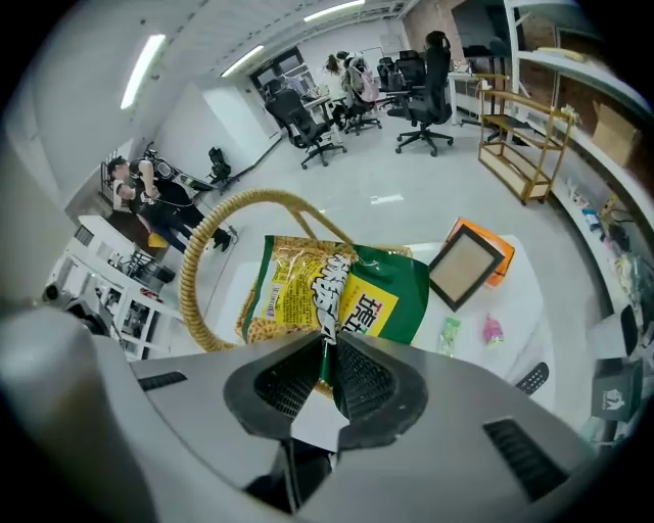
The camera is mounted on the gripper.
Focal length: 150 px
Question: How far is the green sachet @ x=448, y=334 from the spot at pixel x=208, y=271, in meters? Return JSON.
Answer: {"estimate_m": 2.173}

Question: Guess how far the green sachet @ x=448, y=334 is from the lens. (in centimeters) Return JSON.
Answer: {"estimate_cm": 24.3}

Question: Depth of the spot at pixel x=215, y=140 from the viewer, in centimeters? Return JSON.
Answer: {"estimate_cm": 275.6}

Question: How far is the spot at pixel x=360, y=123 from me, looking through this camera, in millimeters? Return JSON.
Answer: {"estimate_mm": 2103}

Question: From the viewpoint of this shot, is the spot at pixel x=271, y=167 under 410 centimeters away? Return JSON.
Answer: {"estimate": true}

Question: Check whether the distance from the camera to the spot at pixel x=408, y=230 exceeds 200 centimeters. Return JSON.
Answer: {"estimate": false}

